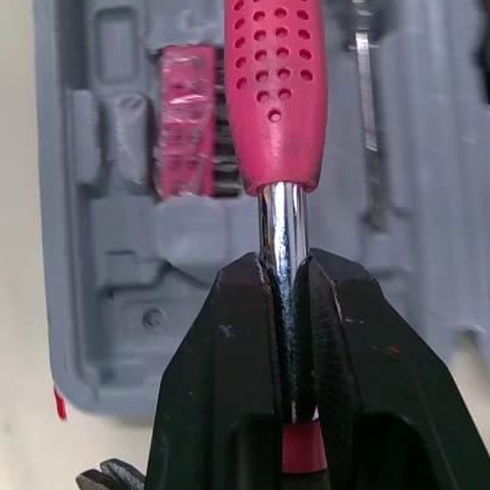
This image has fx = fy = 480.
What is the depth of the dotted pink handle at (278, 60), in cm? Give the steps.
Real size ≈ 2.2 cm
Opposite edges: (226, 63), (324, 58)
Apparent size = √((324 - 226)² + (63 - 58)²) = 98 px
Distance from the camera = focal length · real size / apparent size = 480 · 2.2 / 98 = 10.8 cm
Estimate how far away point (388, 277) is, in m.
0.139
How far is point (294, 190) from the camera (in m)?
0.099
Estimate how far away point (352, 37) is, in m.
0.145
